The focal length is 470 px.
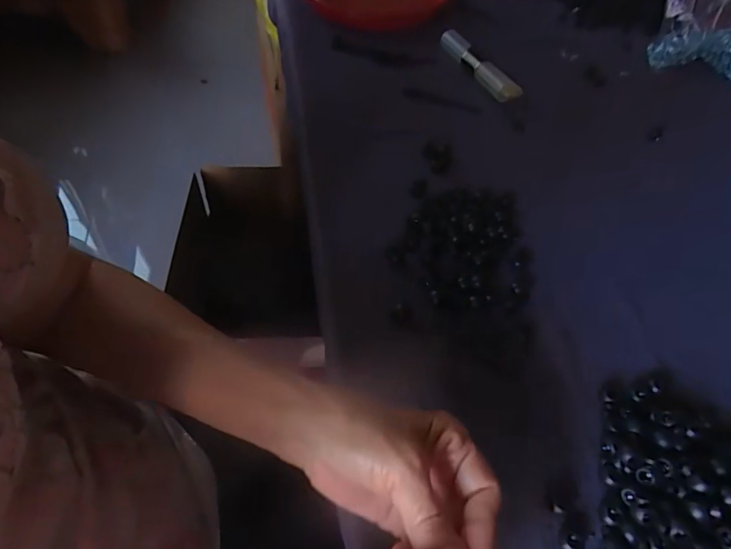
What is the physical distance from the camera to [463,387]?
0.369m

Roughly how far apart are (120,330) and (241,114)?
1.463 meters

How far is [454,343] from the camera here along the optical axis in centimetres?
38.9

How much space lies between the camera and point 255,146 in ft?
5.366

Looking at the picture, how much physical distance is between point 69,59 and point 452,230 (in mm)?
1716

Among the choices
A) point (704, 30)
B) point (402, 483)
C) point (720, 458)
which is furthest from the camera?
point (704, 30)

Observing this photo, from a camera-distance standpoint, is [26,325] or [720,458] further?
[720,458]

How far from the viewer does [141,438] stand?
1.111 feet

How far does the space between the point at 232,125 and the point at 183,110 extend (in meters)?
0.206

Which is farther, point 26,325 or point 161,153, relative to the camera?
point 161,153

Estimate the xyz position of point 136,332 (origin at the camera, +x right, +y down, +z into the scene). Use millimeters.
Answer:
(-142, 36, 291)

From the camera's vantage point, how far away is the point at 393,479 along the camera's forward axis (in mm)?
217

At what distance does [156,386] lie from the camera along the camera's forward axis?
29.4 centimetres

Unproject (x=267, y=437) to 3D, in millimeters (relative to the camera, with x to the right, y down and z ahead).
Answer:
(-53, 89, 255)

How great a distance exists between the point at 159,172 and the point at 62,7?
578mm

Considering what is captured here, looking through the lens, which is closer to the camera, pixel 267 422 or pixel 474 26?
pixel 267 422

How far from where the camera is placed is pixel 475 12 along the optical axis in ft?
2.501

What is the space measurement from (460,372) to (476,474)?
145 mm

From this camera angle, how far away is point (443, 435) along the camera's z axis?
9.51 inches

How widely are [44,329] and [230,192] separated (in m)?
0.650

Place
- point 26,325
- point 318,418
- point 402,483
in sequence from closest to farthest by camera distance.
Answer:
point 402,483 → point 318,418 → point 26,325

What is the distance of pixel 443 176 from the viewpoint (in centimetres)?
51.3

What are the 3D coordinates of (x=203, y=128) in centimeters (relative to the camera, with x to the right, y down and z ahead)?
(-58.0, -52.3, 168.0)
